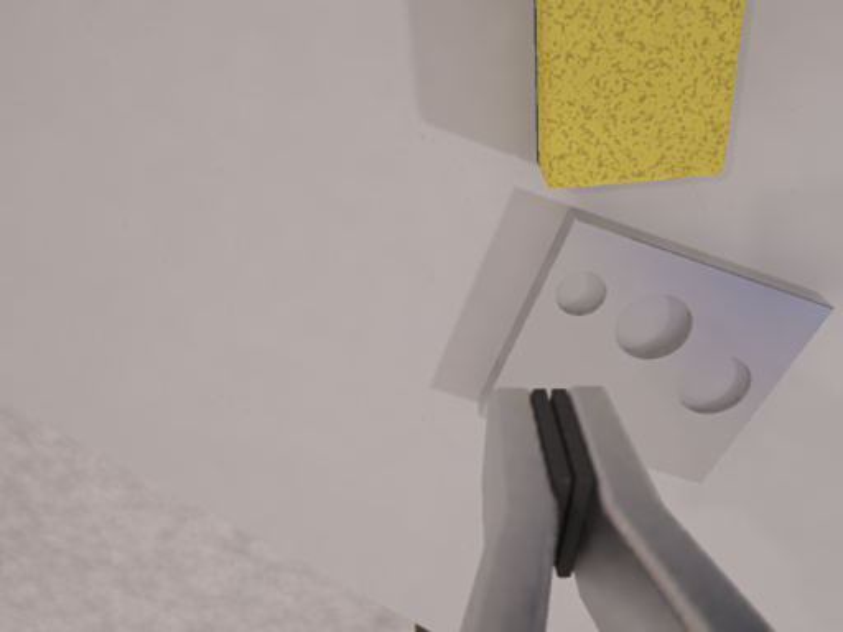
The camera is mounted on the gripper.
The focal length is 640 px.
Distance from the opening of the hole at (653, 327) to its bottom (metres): 0.005
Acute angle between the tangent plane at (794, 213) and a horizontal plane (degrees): 0
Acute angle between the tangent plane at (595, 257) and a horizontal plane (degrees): 0
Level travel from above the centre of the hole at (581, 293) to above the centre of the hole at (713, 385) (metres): 0.074
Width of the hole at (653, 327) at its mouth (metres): 0.031
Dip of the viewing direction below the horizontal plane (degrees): 61
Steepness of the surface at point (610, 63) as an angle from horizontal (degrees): 0
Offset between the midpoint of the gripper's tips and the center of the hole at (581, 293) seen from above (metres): 0.057
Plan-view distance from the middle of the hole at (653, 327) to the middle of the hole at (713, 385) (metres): 0.041
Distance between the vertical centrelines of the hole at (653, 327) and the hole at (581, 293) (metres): 0.034
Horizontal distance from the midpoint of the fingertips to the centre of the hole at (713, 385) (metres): 0.130
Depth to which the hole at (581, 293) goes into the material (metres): 0.004
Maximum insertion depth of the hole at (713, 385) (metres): 0.004
